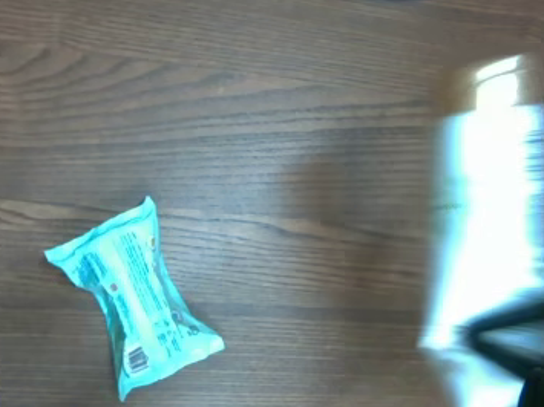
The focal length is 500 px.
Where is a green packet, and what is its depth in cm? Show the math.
Location: (112, 263)
Edges: (98, 226), (174, 373)
Apparent span = √((174 - 98)² + (373 - 226)²) = 165 px
True span ≈ 12.0 cm
Depth = focal length × true span / apparent span = 500 × 12.0 / 165 = 36.4 cm
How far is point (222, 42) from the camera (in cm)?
41.8
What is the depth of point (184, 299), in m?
0.39
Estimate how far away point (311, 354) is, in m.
0.41
